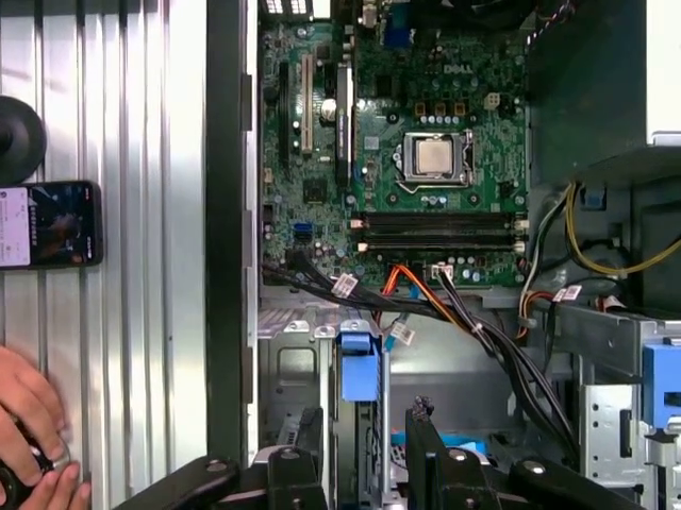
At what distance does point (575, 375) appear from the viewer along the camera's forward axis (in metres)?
0.389

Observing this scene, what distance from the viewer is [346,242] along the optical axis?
38.4 centimetres

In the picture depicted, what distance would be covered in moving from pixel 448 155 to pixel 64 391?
0.423 metres

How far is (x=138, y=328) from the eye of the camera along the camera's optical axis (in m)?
0.398

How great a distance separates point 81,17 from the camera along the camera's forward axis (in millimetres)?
397

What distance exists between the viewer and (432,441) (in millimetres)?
118

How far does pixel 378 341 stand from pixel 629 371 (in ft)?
0.507

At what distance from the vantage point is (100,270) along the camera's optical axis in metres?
0.397

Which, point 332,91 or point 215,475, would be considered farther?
point 332,91

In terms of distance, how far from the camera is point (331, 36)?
1.261ft

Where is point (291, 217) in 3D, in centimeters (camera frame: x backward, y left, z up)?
(-38.2, 4.5, 3.8)

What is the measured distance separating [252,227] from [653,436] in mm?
264

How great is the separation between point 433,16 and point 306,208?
186mm

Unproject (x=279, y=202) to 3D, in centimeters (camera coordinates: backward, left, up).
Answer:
(-38.1, 5.5, 5.2)

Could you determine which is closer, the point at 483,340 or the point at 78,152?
the point at 483,340

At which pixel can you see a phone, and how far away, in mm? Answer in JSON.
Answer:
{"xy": [48, 225], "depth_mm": 383}

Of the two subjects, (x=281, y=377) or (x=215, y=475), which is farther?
(x=281, y=377)

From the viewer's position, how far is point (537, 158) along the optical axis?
1.266ft
